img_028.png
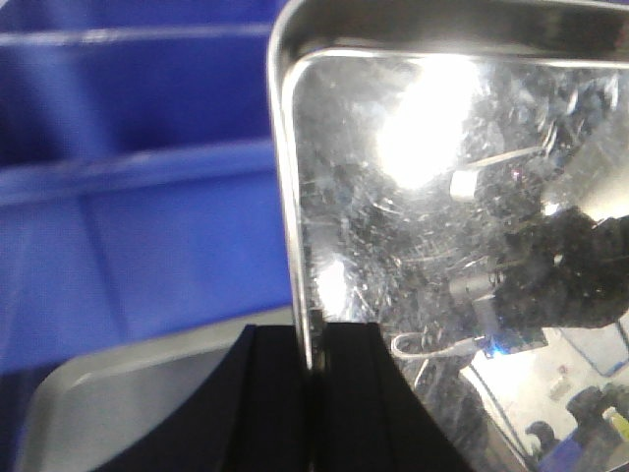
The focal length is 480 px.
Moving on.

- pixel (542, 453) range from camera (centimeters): 16.8
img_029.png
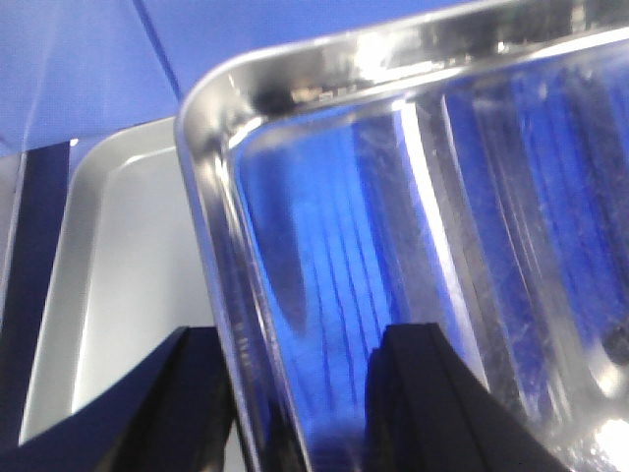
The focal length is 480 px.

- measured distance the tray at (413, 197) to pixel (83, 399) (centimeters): 17.6
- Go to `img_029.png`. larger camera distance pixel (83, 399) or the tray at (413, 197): pixel (83, 399)
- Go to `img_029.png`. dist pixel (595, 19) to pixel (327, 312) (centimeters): 14.6
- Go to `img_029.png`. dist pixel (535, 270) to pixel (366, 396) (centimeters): 10.6
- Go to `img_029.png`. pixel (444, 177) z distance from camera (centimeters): 18.4
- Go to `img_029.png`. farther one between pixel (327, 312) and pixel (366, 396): pixel (327, 312)
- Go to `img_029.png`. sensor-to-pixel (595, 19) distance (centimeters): 18.1
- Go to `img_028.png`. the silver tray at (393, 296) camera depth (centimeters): 14.5
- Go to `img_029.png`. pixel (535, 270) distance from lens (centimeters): 18.4
